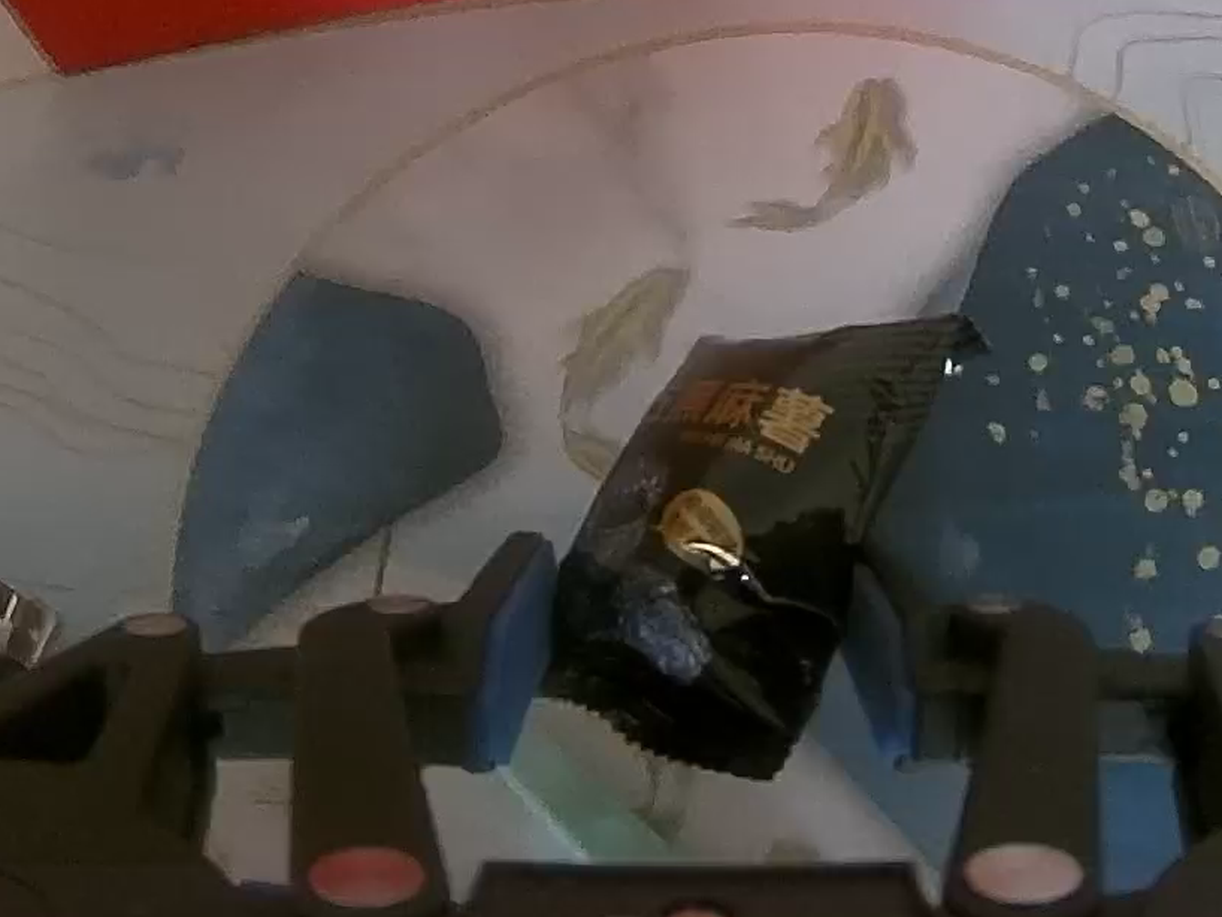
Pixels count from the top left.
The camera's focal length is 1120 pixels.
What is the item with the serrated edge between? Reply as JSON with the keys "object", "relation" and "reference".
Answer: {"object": "black packet", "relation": "between", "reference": "gripper fingers"}
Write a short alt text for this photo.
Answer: A robot gripper with blue finger pads closes around a shiny black packet above a surface decorated with fish.
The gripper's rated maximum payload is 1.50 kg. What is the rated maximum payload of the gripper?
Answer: 1.50 kg
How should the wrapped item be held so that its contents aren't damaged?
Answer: Gently, without squeezing hard.
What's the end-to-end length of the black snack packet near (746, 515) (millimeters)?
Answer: 60
